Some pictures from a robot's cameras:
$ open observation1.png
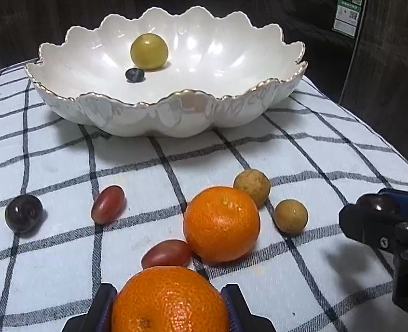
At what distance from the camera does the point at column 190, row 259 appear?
174 mm.

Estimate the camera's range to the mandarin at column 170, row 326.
85 mm.

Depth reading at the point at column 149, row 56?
348 mm.

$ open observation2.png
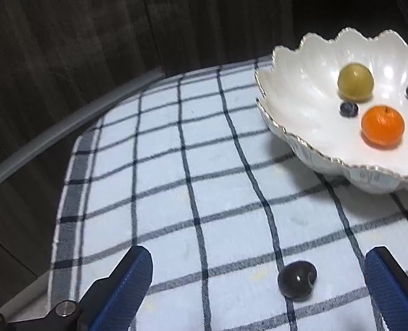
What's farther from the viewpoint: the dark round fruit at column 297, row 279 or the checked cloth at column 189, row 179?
The checked cloth.

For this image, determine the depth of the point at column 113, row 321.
76 mm.

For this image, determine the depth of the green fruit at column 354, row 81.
310 mm.

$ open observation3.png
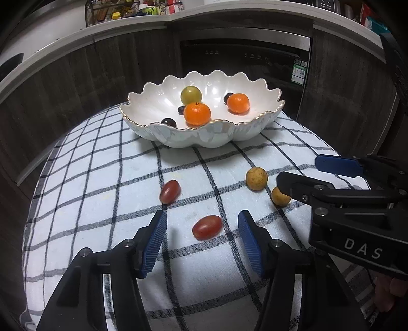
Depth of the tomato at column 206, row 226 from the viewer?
134 mm.

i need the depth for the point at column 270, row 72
430 mm.

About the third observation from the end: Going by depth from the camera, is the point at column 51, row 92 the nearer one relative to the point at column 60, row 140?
Yes.

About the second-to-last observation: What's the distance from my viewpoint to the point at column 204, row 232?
255 mm.

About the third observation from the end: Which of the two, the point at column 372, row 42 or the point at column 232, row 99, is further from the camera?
The point at column 372, row 42.

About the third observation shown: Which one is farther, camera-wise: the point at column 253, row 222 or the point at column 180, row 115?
The point at column 180, row 115.

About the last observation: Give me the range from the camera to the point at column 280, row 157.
209 mm.

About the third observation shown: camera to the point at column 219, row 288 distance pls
106 mm.

